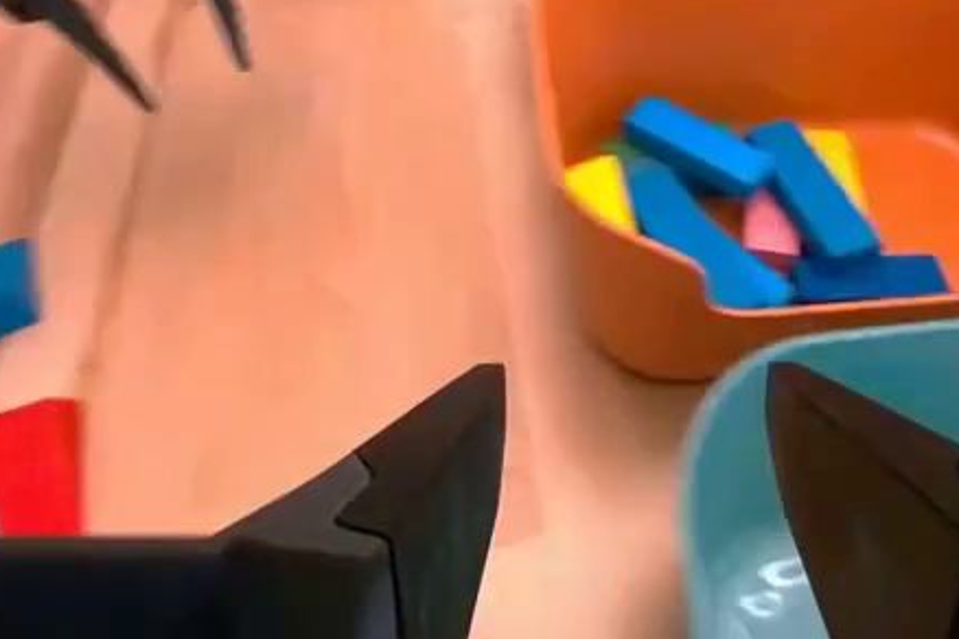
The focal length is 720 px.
How long would the blue block located at (684, 141) be if I held it up to a ruler? 7.7 centimeters
For this image, determine the depth of the blue block located at (684, 141). 35.3 centimeters
Judging from the image, how far is the orange bin located at (922, 36) from the blue block located at (684, 141)? 14.0 centimeters
Estimate the distance from the camera to the red block located at (31, 436). 28.3 centimeters
What's the minimum gripper opening that fits around the blue block located at (684, 141)? 3.0 centimeters
